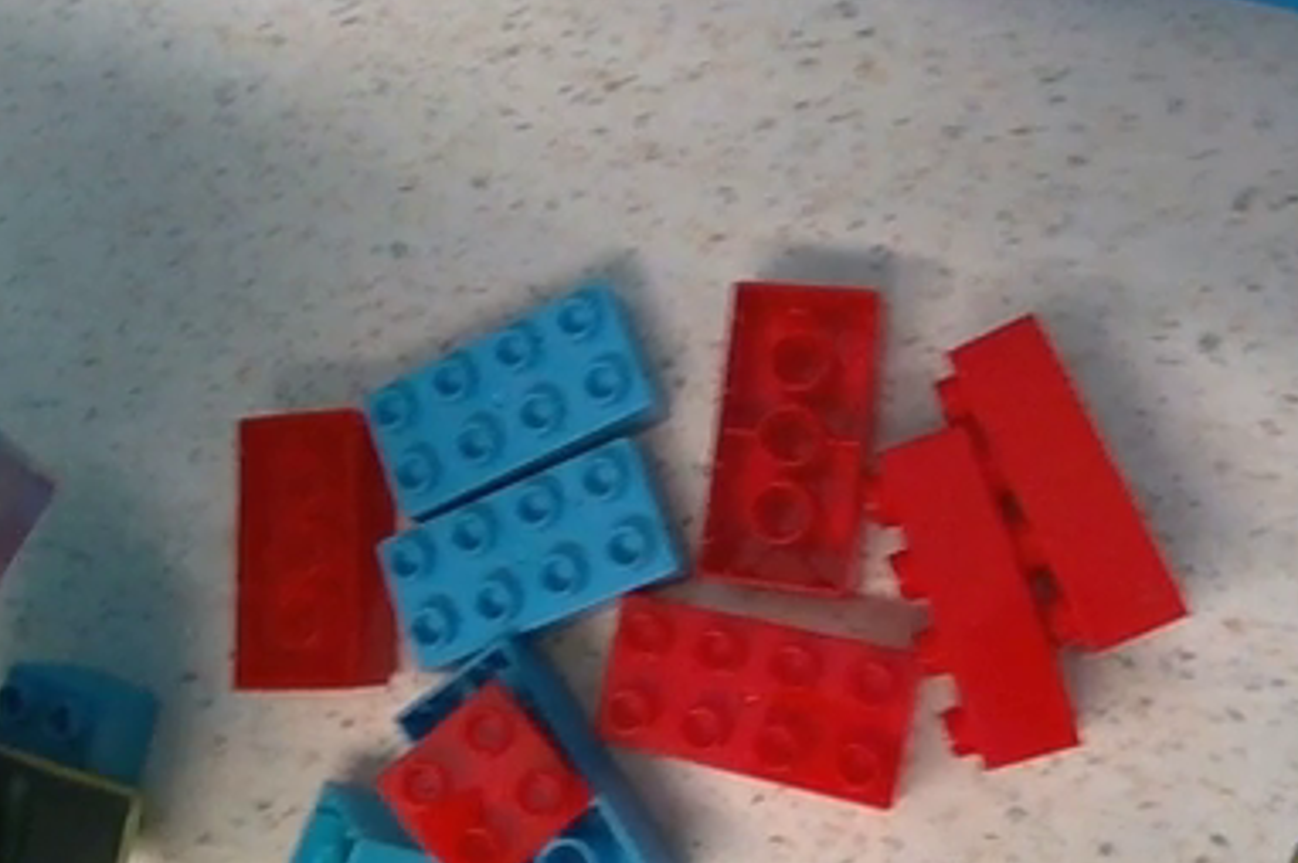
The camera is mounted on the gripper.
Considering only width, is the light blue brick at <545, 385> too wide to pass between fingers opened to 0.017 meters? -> yes
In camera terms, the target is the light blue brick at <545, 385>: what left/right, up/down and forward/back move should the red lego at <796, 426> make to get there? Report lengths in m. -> 0.053 left, 0.009 up, 0.020 forward
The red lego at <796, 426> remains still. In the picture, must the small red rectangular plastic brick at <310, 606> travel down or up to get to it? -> up
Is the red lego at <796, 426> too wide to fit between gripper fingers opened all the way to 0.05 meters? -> no
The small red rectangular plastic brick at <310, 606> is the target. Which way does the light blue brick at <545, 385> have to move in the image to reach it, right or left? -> left
